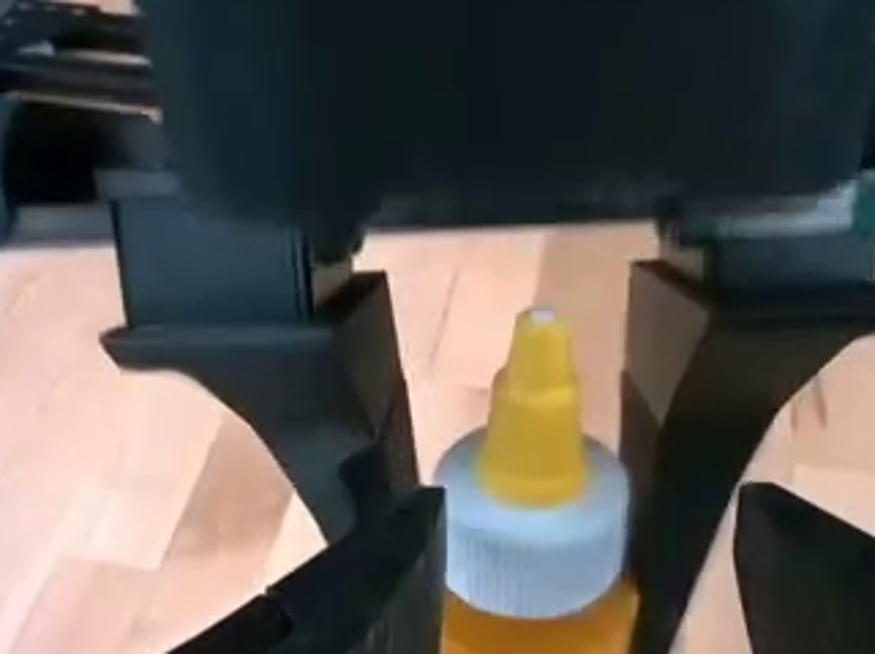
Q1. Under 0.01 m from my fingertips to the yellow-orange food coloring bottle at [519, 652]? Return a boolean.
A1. False

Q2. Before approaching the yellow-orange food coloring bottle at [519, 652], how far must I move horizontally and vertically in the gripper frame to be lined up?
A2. Left: 0.010 m, down: 0.024 m

